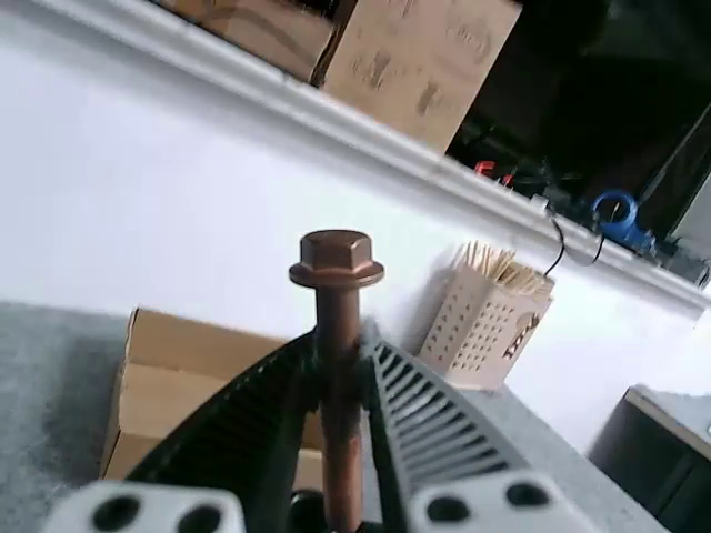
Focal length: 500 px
Camera-to-bolt at [336, 334] range, in centimeters? Reply in plain English. -> Roughly 11.4 centimeters from the viewpoint.
Camera-to-pixel [433, 338] range, in centimeters? Reply in plain English. -> Roughly 66.6 centimeters from the viewpoint.
Camera-to-pixel [301, 116] range, in centimeters? Reply in plain English. -> Roughly 45.3 centimeters from the viewpoint.
